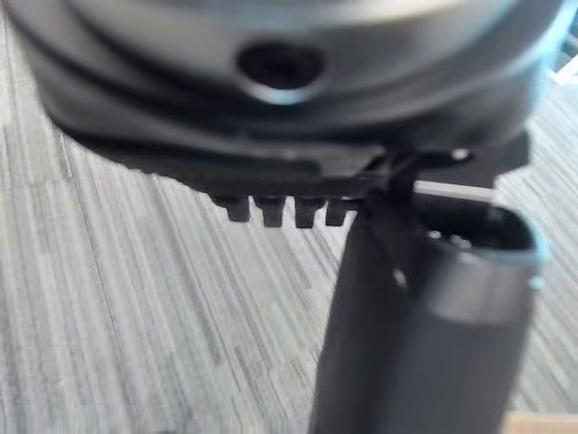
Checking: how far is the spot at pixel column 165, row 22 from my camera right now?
about 0.037 metres

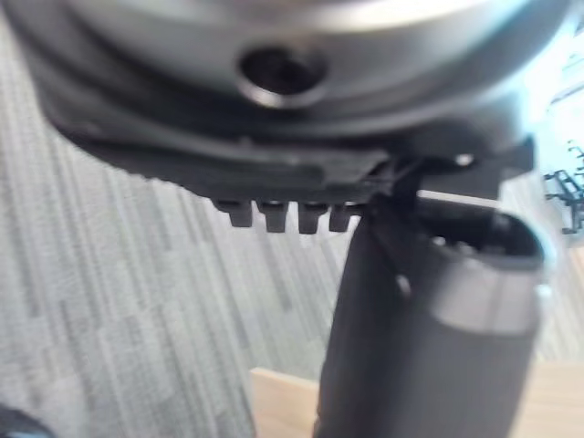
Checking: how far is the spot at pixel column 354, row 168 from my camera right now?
about 0.056 metres

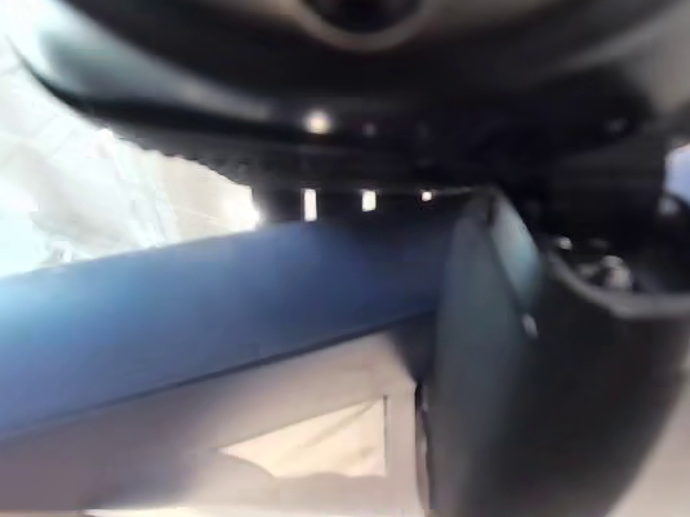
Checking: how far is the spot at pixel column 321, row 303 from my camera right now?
about 0.060 metres

